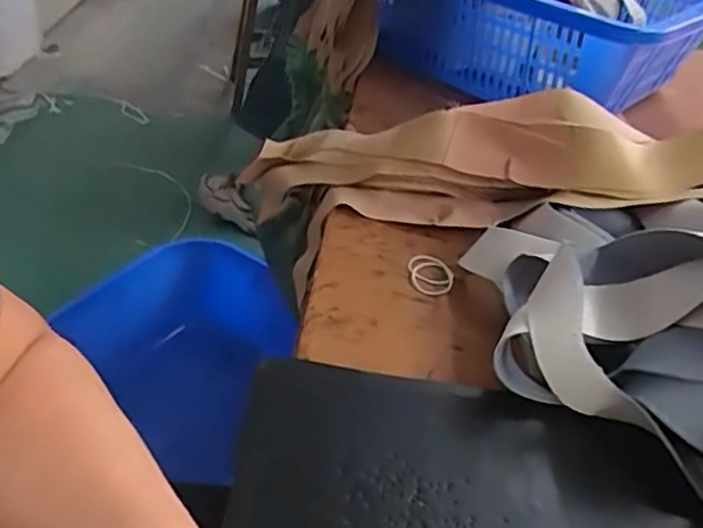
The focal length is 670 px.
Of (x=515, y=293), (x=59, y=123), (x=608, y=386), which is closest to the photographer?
(x=608, y=386)

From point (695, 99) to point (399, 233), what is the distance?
0.633 metres

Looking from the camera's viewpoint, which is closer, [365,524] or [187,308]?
[365,524]

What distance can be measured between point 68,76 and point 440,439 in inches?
79.45

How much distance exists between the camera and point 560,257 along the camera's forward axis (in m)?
0.519

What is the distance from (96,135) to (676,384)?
1.841 m

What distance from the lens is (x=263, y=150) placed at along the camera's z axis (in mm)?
741

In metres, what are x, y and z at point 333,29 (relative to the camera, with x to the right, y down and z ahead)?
(-0.022, -0.298, 0.848)

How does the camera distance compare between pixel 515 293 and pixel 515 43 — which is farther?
pixel 515 43

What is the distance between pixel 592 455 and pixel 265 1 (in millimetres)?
2371

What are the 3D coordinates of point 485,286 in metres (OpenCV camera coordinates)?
(0.117, 0.019, 0.582)

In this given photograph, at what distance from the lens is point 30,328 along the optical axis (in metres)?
0.368

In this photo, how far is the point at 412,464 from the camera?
0.416 metres

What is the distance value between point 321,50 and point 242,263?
58.0cm

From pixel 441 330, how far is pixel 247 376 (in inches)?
33.55

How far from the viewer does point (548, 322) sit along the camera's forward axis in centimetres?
46.3

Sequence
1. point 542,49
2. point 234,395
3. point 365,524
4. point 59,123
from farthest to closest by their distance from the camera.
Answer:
1. point 59,123
2. point 234,395
3. point 542,49
4. point 365,524

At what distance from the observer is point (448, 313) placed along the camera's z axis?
0.565m

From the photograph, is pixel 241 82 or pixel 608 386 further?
pixel 241 82

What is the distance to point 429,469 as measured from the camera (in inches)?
16.37

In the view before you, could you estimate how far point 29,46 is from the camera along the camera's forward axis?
6.594 feet

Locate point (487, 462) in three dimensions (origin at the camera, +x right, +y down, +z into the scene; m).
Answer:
(0.088, 0.128, 0.430)

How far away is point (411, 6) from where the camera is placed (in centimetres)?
86.1
